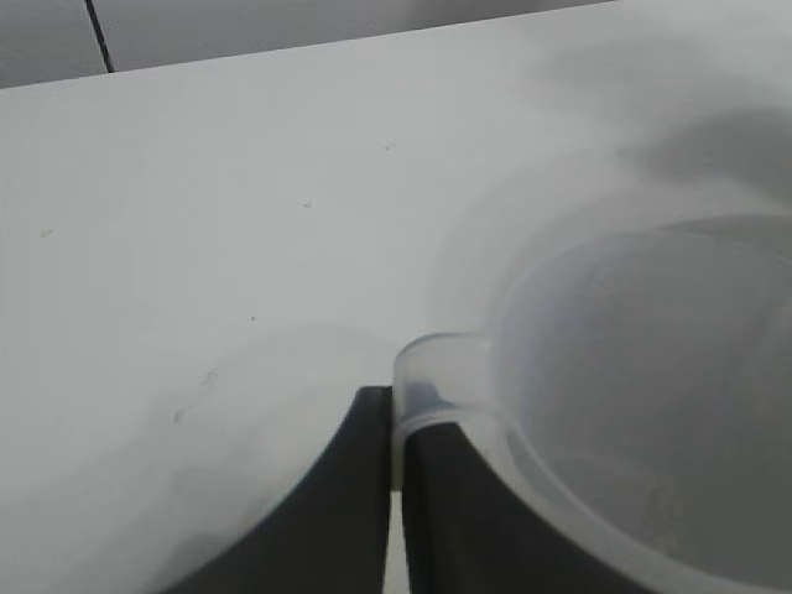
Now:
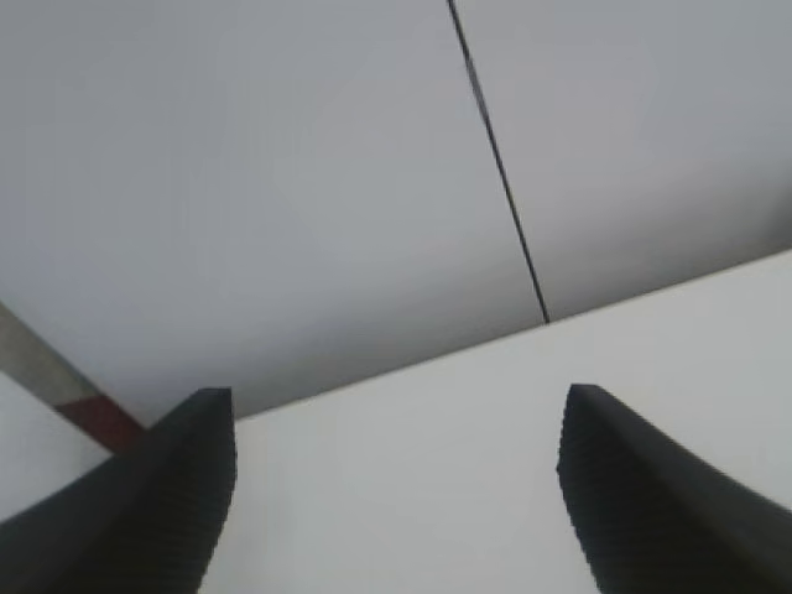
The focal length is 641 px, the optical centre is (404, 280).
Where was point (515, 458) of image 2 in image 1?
out of view
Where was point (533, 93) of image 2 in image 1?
out of view
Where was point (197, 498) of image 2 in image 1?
on the gripper
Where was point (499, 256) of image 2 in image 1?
out of view
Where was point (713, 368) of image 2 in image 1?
[313, 114]
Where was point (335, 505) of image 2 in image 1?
out of view
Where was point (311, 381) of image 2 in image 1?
out of view
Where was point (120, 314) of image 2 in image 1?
out of view
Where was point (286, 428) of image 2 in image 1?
out of view
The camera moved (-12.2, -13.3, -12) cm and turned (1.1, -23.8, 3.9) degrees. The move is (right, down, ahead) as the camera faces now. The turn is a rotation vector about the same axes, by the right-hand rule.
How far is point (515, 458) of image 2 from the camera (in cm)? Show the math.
Same point in image 1: out of view, so can't triangulate
Estimated depth ~ 41.6 cm
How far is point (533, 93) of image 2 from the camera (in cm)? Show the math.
Same point in image 1: out of view, so can't triangulate
Estimated depth ~ 41.1 cm
